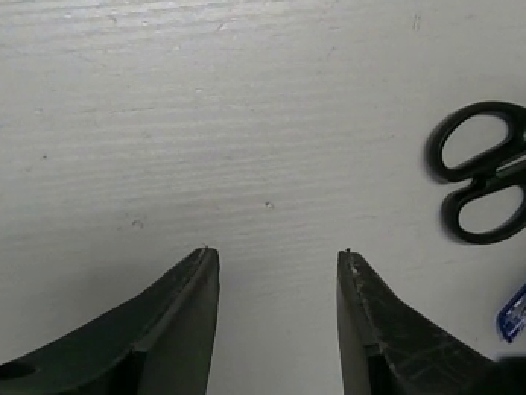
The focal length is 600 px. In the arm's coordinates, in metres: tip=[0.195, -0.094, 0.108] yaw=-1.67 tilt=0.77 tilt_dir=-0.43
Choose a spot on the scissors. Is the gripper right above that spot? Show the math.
Scissors: pixel (525, 152)
Spot straight below the gripper: (213, 200)
Gap right in the image ≈ 0.142 m
Gap up in the image ≈ 0.016 m
Image right, in the arm's axes = (cos(yaw), sin(yaw)) = (cos(-1.67), sin(-1.67)) = (-0.099, -0.995)
Image up, in the arm's axes = (-sin(yaw), cos(yaw)) = (0.995, -0.099)
Move = gap right × image right + gap up × image up = 0.142 × (-0.099, -0.995) + 0.016 × (0.995, -0.099) = (0.002, -0.143) m
New position = tip + move = (0.195, -0.094) + (0.002, -0.143) = (0.197, -0.237) m
Distance to move = √(0.002² + (-0.143)²) = 0.143 m
Lined up (within 0.02 m)? 0.143 ≥ 0.02, so no
